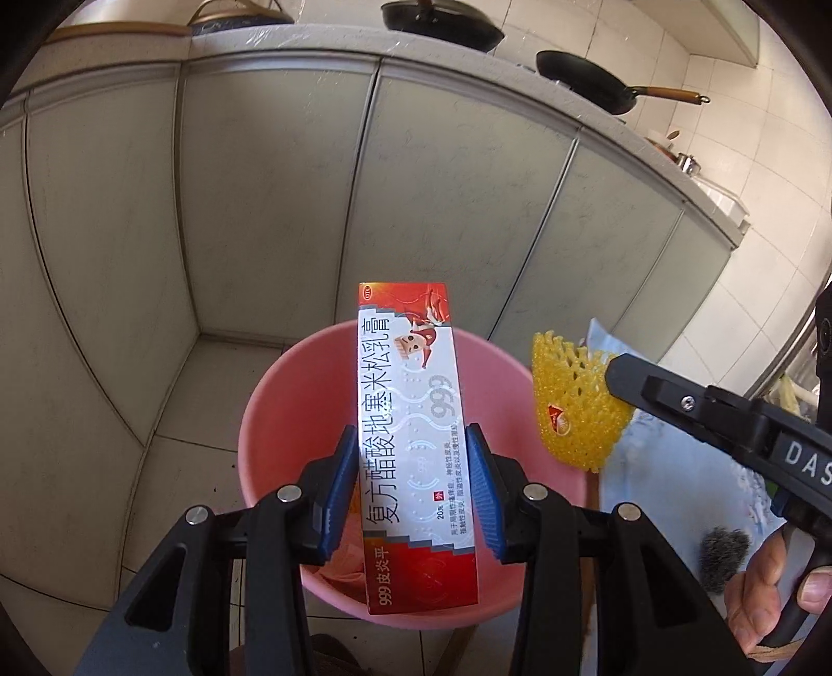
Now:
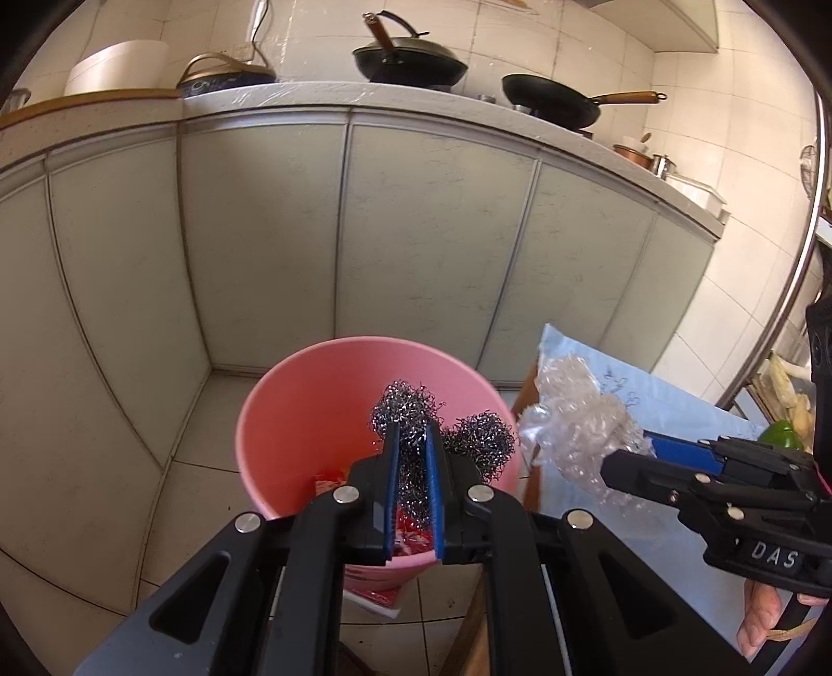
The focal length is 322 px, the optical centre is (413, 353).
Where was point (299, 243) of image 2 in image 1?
[306, 200]
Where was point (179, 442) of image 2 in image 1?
[161, 415]
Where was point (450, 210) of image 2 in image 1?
[478, 179]
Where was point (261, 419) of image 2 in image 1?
[268, 423]
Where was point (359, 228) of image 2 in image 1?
[376, 189]
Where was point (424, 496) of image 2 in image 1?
moved
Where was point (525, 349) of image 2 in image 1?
[535, 333]
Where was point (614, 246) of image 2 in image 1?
[638, 239]
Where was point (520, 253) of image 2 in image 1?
[544, 234]
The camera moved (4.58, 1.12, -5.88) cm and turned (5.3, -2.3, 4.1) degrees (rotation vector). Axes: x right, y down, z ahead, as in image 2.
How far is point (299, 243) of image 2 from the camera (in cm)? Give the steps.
Match in image 1: (306, 200)
Lens distortion: too large to triangulate
Estimated depth: about 62.9 cm
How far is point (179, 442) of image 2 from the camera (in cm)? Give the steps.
Match in image 1: (161, 415)
Lens distortion: too large to triangulate
Estimated depth: about 63.3 cm
